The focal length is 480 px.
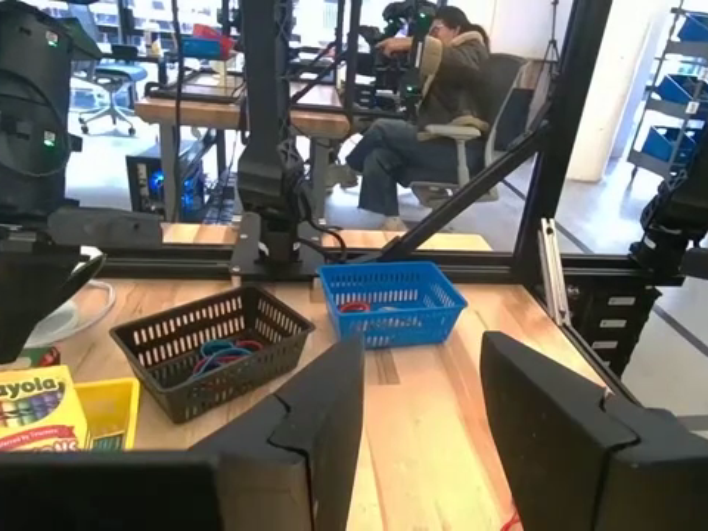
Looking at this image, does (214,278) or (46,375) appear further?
(214,278)

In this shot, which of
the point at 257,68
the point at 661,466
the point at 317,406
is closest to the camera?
the point at 661,466

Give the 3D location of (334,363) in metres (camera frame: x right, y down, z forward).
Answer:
(-0.003, 0.018, 0.087)

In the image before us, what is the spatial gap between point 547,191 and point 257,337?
1.409ft

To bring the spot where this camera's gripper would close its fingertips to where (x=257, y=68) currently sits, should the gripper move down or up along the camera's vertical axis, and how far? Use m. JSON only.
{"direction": "up", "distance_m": 0.238}

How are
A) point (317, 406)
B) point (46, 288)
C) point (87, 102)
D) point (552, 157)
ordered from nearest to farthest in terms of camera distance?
point (317, 406), point (46, 288), point (552, 157), point (87, 102)

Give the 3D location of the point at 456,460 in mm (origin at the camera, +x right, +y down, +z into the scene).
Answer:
(88, 168, 403)

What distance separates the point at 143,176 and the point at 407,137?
1327 mm

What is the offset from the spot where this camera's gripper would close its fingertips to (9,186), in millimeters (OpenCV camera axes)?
(-210, -64, 171)

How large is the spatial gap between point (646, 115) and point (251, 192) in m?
4.396

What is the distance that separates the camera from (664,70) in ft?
12.243

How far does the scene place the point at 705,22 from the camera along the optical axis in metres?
3.511

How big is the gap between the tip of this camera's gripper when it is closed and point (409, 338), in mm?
436

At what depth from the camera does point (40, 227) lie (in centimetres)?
29.3

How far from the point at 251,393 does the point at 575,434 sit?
43.0cm

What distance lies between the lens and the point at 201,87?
2018 mm

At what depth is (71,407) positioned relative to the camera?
12.62 inches

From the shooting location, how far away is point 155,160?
239.2 cm

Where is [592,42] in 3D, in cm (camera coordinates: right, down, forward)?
(28.7, -27.0, 55.7)

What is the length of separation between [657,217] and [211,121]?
1.560m

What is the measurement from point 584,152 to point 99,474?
4.466m

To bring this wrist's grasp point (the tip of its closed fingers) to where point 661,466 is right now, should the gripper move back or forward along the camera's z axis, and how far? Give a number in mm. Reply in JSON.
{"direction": "back", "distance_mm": 61}

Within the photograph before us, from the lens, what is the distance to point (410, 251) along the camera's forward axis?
26.78 inches

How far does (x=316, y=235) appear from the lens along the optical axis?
0.749m

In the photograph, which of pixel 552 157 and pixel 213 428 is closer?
pixel 213 428

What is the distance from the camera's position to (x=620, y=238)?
311.5 cm

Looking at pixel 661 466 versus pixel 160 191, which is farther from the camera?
pixel 160 191
